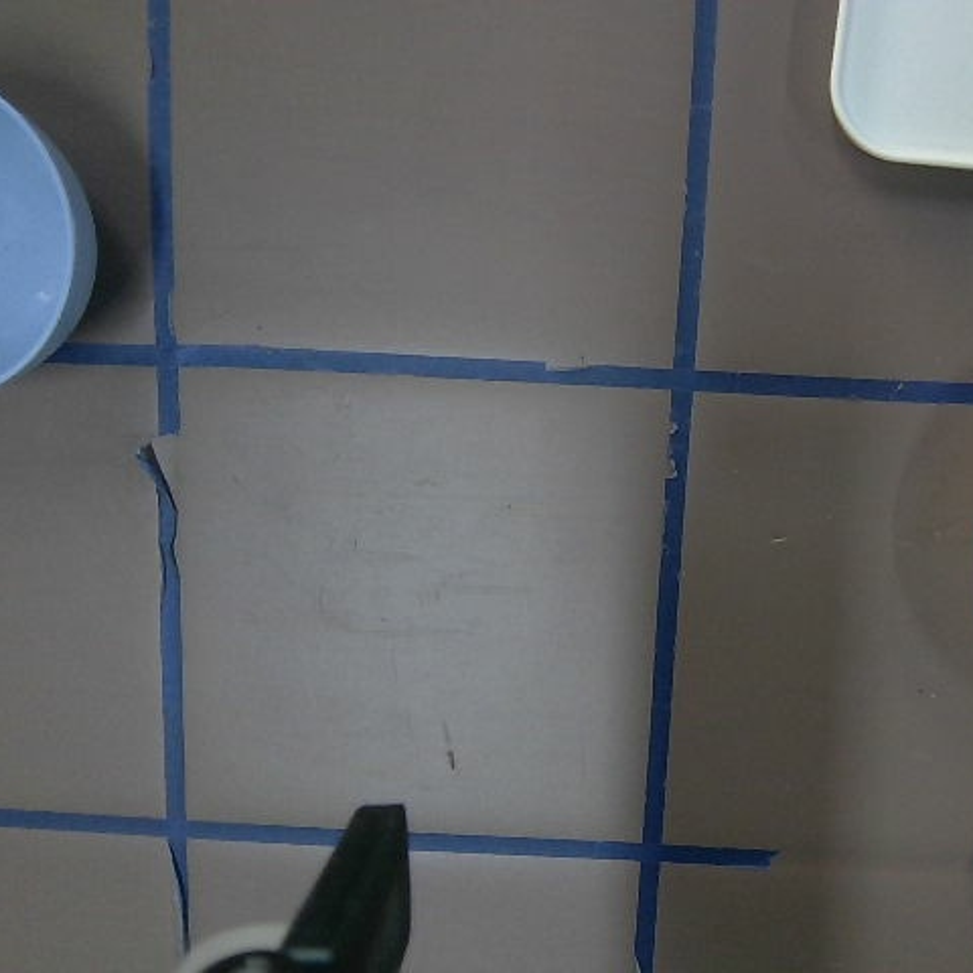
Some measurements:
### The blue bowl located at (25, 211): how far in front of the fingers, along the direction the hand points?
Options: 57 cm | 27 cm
27 cm

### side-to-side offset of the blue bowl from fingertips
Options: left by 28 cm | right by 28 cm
left by 28 cm

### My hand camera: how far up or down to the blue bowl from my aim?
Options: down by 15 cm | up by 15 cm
up by 15 cm

